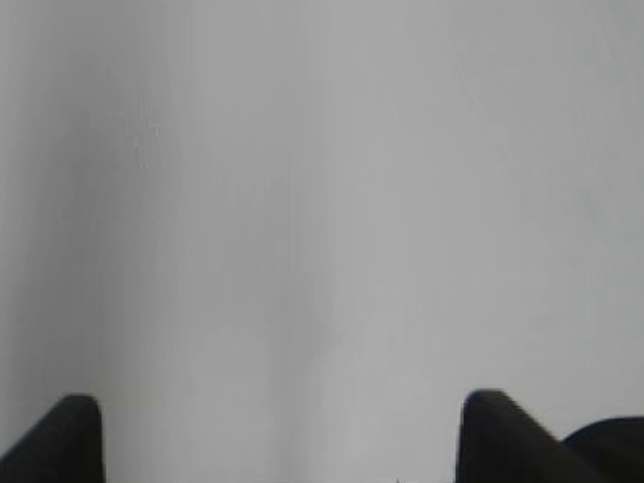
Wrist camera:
So how far away from us is the spot at <53, 266> in this picture? A rough figure will do. Tell me briefly.

The depth of the spot at <53, 266> is 14 inches.

I want to know how far the spot at <39, 348> is from the spot at <421, 305>. A rough figure will do. Answer in a sentence.

The distance of the spot at <39, 348> from the spot at <421, 305> is about 7 inches.

Could you estimate how far the spot at <421, 305> is from the camera? A rough figure will do. Answer in a sentence.

The camera sees the spot at <421, 305> at a depth of 14 inches.

How far is the spot at <235, 406> from where the picture was taken? A rough figure will do. Answer in a sentence.

Looking through the camera, the spot at <235, 406> is about 14 inches away.

What distance is the spot at <237, 61> from the camera at? A rough figure will do. Answer in a sentence.

The spot at <237, 61> has a depth from the camera of 14 inches.

So how far away from us is the spot at <181, 316> in this picture? A rough figure will do. Answer in a sentence.

The distance between the camera and the spot at <181, 316> comes out to 14 inches.

